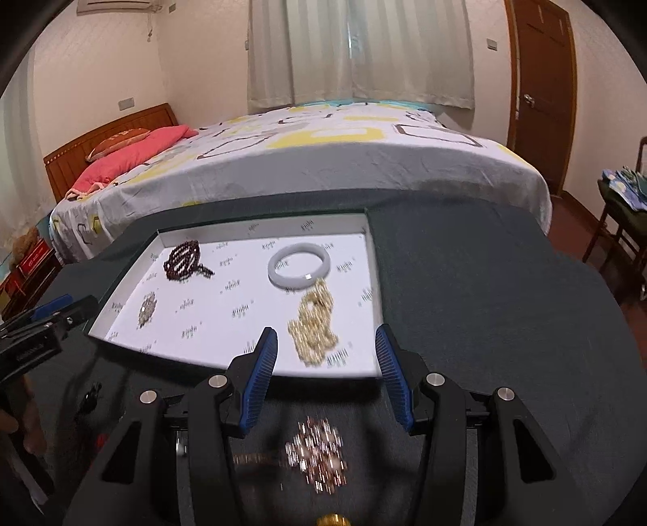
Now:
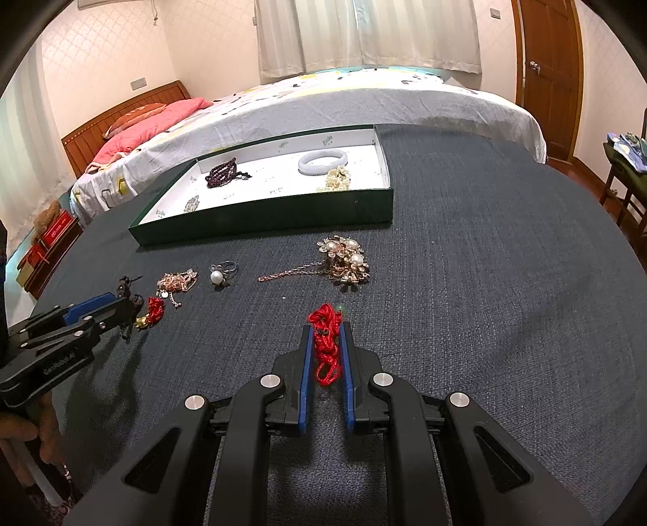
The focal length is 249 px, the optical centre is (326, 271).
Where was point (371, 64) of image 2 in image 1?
[361, 98]
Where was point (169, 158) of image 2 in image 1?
[141, 204]
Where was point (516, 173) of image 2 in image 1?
[529, 270]
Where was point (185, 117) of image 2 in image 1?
[167, 147]
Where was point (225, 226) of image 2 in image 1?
[180, 371]
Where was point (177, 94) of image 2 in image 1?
[164, 118]
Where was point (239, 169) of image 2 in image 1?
[201, 256]
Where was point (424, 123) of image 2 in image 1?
[422, 187]
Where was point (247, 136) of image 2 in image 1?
[220, 192]
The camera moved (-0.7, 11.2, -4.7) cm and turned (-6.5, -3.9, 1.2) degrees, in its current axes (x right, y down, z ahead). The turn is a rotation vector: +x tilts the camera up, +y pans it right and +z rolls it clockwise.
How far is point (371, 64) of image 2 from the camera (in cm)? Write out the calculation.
In image 1: (361, 98)
Lens distortion: too large to triangulate
Depth ~ 127.9 cm
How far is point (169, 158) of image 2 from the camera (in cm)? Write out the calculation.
In image 1: (141, 204)
Lens distortion: too large to triangulate
Depth ~ 61.0 cm
